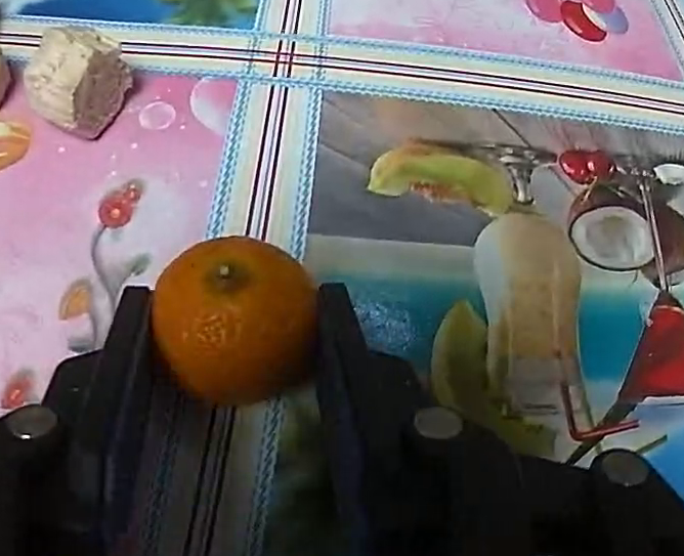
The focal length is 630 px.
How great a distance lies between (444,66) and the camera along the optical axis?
0.551ft

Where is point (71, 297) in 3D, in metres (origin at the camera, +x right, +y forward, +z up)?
(-0.056, 0.125, -0.006)

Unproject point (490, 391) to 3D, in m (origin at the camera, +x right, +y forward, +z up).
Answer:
(0.031, 0.126, -0.024)

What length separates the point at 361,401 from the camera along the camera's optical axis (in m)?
0.087

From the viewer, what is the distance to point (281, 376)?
0.349ft

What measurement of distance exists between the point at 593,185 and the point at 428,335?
6.2cm

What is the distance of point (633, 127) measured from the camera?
165 millimetres

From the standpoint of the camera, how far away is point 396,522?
7.1cm

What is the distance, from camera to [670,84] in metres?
0.175

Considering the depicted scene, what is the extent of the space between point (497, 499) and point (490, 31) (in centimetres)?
14.9

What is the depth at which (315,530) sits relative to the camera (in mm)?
110

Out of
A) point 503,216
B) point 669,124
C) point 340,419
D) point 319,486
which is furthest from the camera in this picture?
point 669,124

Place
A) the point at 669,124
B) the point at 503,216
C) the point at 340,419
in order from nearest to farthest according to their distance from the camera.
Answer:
1. the point at 340,419
2. the point at 503,216
3. the point at 669,124

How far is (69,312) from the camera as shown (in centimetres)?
12.3

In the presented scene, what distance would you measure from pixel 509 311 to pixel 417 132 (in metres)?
0.051

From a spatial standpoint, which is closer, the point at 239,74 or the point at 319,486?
the point at 319,486

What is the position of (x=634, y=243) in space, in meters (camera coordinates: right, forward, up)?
(0.074, 0.146, 0.005)

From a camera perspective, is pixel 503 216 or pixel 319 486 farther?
pixel 503 216

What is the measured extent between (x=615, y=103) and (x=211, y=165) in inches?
4.62

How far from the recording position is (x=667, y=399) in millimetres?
128

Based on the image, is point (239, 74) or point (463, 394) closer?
point (463, 394)

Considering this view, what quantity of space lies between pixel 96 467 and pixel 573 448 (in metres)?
0.093

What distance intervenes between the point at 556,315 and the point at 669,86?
96 millimetres
